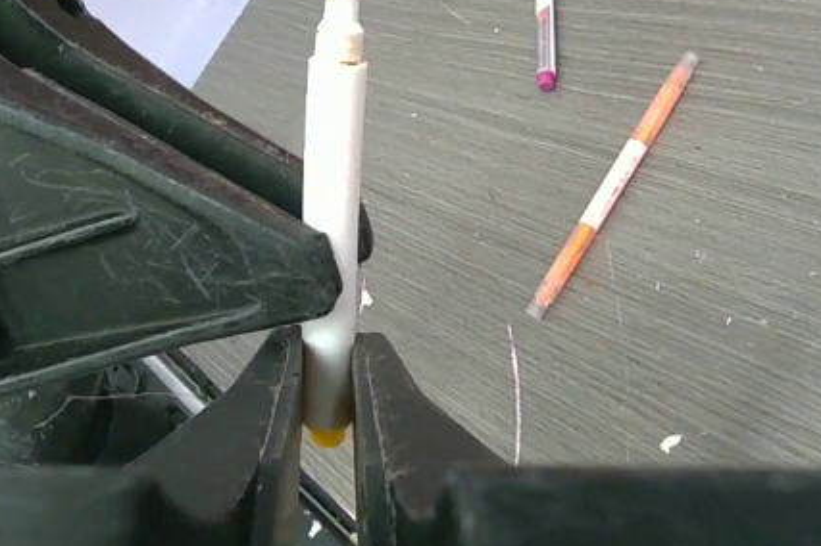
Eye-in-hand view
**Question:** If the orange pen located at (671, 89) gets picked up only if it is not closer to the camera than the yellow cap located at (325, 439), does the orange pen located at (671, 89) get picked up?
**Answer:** yes

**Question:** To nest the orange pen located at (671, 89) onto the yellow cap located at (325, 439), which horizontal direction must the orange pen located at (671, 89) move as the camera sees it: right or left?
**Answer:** left

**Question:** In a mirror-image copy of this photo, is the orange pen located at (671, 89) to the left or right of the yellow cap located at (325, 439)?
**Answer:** left

